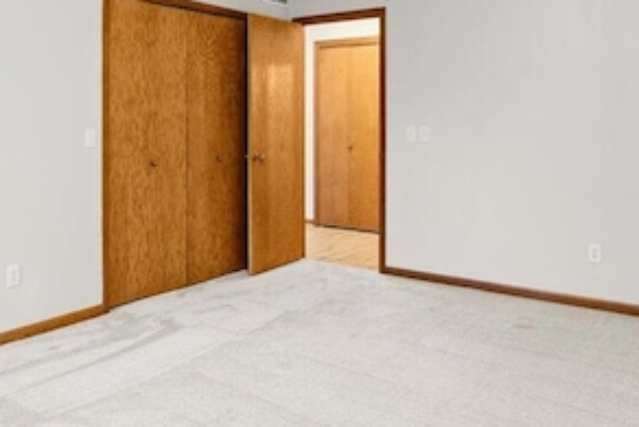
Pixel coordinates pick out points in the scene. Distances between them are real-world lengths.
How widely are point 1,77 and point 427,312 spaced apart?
2.96 m

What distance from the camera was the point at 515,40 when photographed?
15.0 feet

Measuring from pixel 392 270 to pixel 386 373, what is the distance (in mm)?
2000

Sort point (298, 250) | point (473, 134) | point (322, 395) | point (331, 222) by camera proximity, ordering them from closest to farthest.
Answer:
point (322, 395)
point (473, 134)
point (298, 250)
point (331, 222)

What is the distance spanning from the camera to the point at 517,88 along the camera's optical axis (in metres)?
4.60

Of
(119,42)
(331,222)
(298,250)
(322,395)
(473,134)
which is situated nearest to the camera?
(322,395)

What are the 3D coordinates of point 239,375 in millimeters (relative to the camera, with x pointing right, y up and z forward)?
(-401, -753, 3151)

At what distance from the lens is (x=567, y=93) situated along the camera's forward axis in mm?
4436

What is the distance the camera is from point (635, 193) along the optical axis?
14.2 ft

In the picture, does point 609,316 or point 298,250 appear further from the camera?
point 298,250

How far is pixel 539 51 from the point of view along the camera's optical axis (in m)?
4.49

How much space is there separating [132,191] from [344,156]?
3.44 metres

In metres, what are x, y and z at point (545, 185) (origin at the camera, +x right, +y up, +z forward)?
(1.49, 0.23, 4.60)

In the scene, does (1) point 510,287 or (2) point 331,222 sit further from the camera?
(2) point 331,222

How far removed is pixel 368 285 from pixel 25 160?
2647 mm

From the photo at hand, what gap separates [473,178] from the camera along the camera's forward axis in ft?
15.9

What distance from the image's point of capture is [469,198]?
4.89 meters

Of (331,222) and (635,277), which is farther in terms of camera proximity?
(331,222)

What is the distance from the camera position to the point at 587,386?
3.30 metres

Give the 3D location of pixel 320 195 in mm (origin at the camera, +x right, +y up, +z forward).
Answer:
(-24, 230, 7429)

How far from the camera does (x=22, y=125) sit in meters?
3.29

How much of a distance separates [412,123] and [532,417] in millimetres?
2599

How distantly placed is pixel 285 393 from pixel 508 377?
1.09 metres
